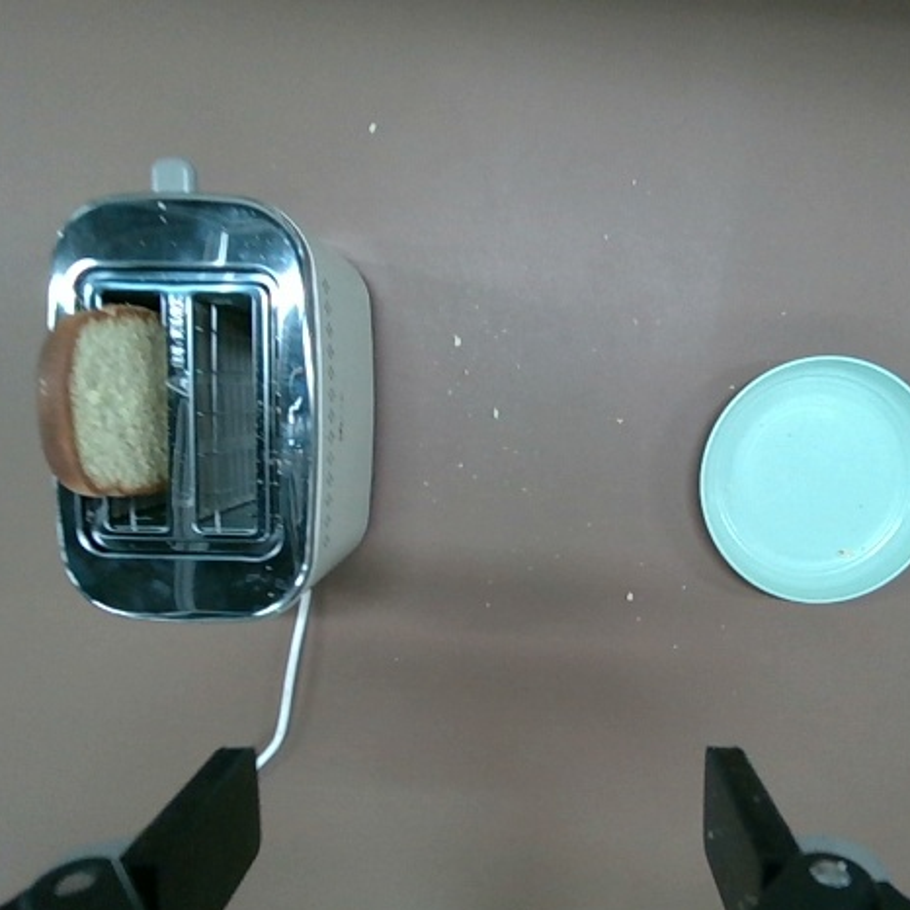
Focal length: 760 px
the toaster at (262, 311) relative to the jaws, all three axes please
143 millimetres to the left, 133 millimetres up, 277 millimetres forward.
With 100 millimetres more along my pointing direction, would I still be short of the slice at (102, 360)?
Yes.
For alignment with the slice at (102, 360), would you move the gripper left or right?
Left.
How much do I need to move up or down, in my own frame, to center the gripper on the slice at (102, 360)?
104 millimetres up.
